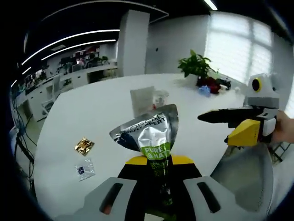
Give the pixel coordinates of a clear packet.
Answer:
(85,169)

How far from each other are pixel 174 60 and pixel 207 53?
3.344 feet

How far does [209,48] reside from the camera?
5.385 feet

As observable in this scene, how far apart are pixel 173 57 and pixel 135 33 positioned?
1.324 meters

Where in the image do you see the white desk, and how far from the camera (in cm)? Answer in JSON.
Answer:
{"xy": [92, 110], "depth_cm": 43.4}

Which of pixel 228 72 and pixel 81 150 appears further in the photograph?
pixel 228 72

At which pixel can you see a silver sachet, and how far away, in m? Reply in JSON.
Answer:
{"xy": [148, 133], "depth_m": 0.113}

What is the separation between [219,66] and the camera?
1.659 meters

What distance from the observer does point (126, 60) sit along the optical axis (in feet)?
7.586

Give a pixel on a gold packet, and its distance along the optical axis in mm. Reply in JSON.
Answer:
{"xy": [84, 145], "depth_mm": 257}

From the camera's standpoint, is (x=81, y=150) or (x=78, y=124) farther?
(x=78, y=124)

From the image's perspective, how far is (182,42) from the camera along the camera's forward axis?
81.95 inches

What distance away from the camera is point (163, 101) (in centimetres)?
24.6

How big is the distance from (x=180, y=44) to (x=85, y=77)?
2.552 meters

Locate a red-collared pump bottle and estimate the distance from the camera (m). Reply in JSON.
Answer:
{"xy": [160, 98], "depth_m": 0.239}

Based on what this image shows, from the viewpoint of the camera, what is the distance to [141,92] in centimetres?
20.0

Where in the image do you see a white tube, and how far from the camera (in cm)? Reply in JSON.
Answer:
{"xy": [141, 100], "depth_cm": 20.7}

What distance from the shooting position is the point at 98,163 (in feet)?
0.720

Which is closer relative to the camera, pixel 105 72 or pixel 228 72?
pixel 228 72

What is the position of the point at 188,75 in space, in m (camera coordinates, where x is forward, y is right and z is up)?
(0.891, 0.328, 0.384)

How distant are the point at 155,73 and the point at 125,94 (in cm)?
286.5

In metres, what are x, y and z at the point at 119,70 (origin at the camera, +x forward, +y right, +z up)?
(2.558, -1.119, 1.293)

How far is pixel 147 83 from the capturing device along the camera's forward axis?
34.12 inches
